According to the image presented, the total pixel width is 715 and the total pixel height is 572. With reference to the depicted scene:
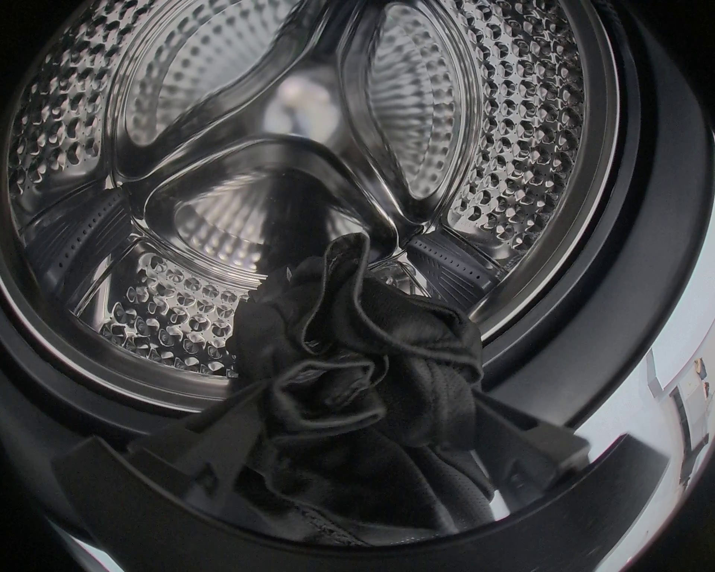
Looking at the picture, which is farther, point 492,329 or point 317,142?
point 317,142

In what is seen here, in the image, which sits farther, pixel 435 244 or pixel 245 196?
pixel 435 244

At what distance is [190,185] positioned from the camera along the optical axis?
16.7 cm

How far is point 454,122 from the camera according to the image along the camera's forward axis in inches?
8.20

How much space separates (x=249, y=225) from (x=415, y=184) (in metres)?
0.245

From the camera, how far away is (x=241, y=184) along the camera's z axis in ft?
0.628

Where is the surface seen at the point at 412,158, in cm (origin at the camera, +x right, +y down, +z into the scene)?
(8.0, -18.1, 23.9)

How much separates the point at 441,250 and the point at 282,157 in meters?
0.223

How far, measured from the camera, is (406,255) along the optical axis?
0.997 ft

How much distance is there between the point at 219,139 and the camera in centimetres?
14.7

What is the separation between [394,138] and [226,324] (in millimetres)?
312

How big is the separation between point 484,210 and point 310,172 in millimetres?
236

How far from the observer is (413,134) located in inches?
8.47

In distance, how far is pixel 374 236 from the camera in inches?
11.34

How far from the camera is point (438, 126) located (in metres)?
0.218

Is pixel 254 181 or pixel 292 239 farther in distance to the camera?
pixel 292 239

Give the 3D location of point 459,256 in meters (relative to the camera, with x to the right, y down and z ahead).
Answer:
(0.127, -0.036, 0.220)
